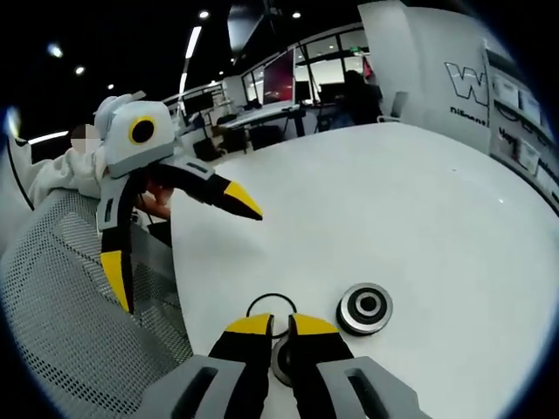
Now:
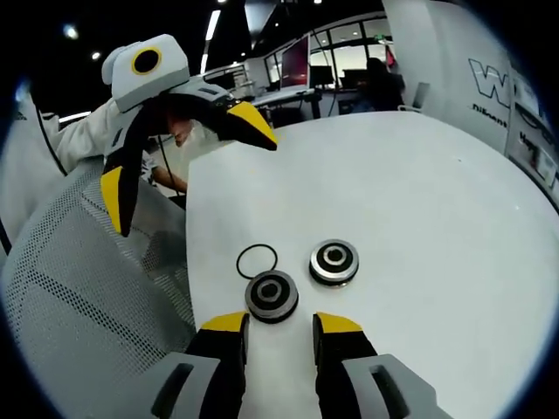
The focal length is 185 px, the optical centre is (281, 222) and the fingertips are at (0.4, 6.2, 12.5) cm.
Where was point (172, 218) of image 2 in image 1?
[154, 253]
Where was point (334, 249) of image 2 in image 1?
[367, 296]
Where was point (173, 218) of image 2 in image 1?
[155, 253]
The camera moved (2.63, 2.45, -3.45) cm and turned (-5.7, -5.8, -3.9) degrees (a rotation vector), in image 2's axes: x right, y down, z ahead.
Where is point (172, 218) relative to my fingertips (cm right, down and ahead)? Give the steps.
Match in image 1: (154, 253)
Lens distortion: too large to triangulate
Depth by eye ≈ 25.8 cm
Right of the camera ≈ -17.3 cm
Down from the camera ≈ -0.6 cm
Offset = (right, down, depth) − fingertips = (-17.3, -0.6, 25.8) − (0.4, 6.2, 12.5) = (-17.7, -6.8, 13.3) cm
Between the fingers? no
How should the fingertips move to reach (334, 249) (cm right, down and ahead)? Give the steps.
Match in image 1: (367, 296)
Lens distortion: too large to triangulate
Depth by eye ≈ 15.5 cm
Right of the camera ≈ 4.6 cm
Down from the camera ≈ 2.3 cm
Offset = (right, down, depth) − fingertips = (4.6, 2.3, 15.5) − (0.4, 6.2, 12.5) = (4.2, -3.9, 3.0) cm
Between the fingers? no
